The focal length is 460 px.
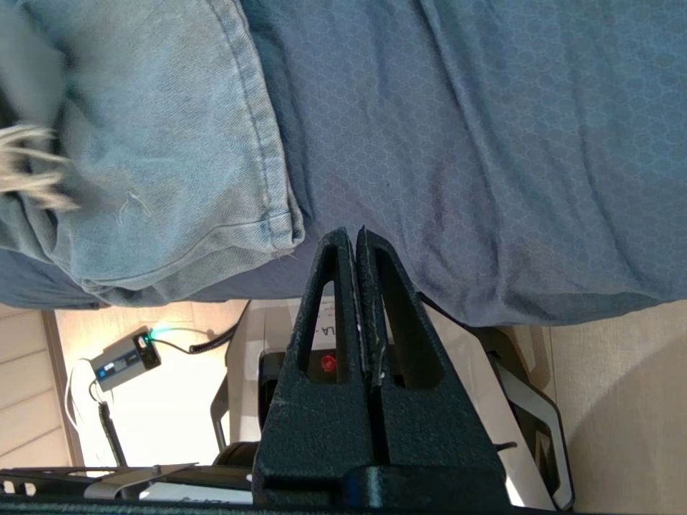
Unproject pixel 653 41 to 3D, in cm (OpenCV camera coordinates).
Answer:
(14.3, -10.0, 22.0)

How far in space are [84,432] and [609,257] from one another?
1594 mm

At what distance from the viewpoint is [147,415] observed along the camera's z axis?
50.44 inches

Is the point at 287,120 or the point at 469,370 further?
the point at 469,370

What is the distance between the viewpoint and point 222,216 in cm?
30.2

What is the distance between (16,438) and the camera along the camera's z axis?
1250 millimetres

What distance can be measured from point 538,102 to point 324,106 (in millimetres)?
123

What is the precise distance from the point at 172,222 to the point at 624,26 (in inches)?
10.92

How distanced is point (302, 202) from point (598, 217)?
0.177 meters

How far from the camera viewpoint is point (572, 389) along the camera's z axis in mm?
811

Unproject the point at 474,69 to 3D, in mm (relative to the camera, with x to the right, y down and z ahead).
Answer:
(70, -101, 251)

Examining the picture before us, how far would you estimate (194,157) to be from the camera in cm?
29.0

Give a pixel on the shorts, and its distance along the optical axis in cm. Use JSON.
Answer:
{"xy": [160, 144], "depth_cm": 29.3}

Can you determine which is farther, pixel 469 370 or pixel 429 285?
pixel 469 370

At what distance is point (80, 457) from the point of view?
139.6cm

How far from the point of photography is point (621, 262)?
0.874ft

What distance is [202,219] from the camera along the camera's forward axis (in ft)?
0.998

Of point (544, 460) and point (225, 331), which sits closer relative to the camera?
point (544, 460)
